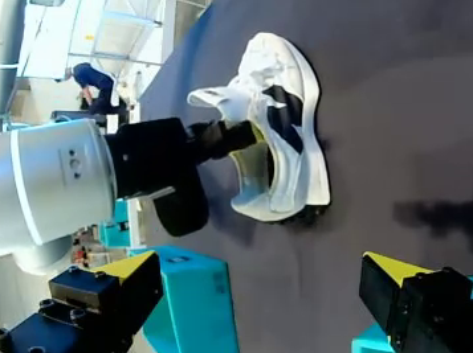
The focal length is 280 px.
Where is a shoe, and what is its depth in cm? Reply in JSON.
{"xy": [273, 91], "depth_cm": 36.8}
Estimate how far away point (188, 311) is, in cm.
48.0
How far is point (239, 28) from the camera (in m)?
0.557
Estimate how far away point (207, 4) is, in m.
2.427
